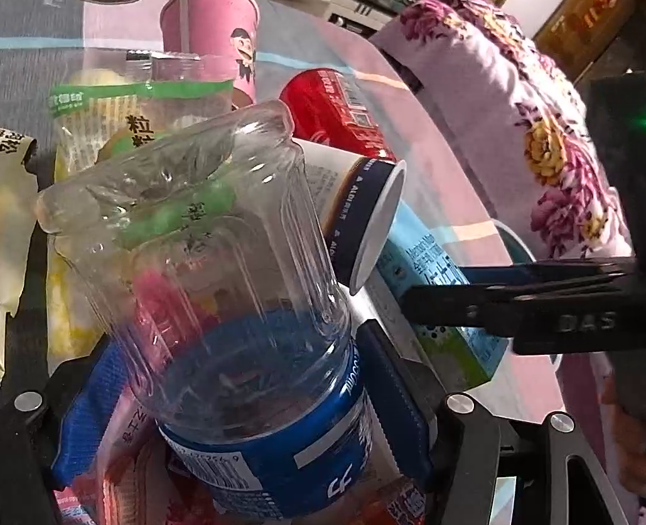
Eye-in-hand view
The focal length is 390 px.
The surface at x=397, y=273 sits 20.4 centimeters from the camera.
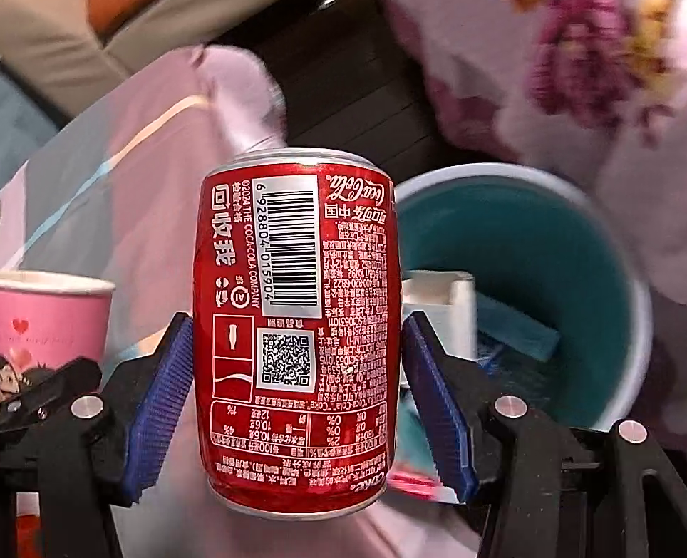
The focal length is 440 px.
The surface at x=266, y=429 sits 10.0 centimeters from the camera.
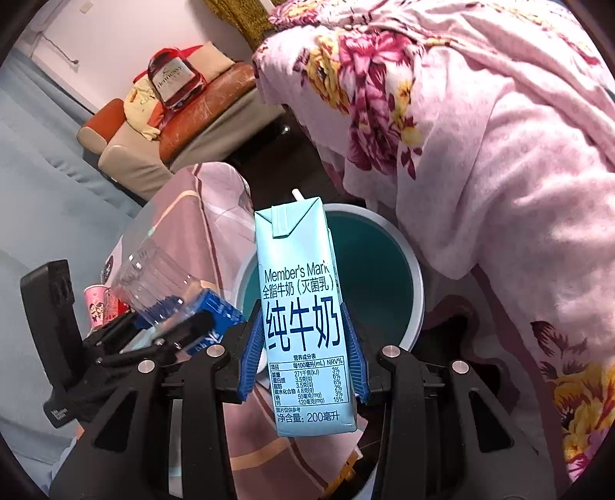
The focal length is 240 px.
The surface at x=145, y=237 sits 40.3 centimeters from the camera.
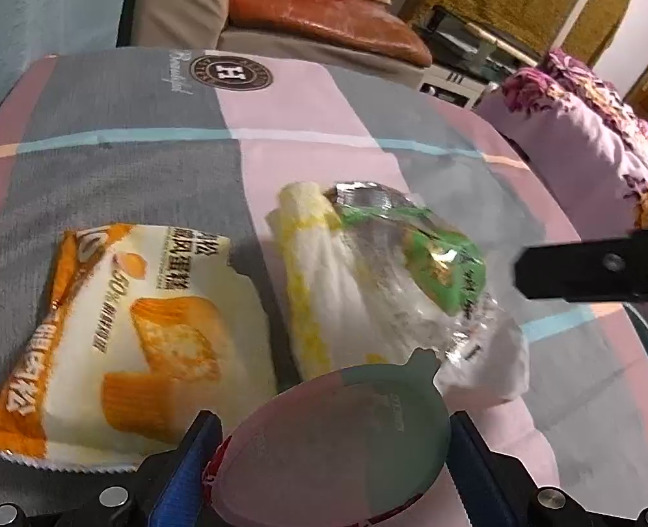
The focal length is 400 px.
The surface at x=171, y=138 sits 26.0 centimeters from the camera.
